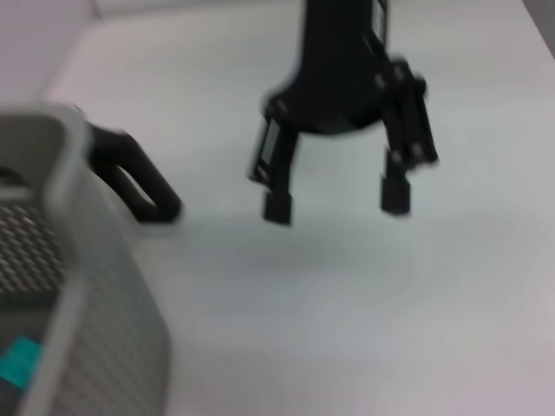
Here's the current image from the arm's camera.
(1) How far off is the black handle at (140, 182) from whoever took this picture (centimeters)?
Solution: 40.5 centimeters.
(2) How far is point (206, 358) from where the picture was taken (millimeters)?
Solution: 359 millimeters.
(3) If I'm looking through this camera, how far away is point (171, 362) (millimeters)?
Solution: 361 millimeters.
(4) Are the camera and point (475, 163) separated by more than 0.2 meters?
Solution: Yes.
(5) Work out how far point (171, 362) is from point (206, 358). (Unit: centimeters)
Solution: 2.5 centimeters.
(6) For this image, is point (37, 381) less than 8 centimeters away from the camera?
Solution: No.
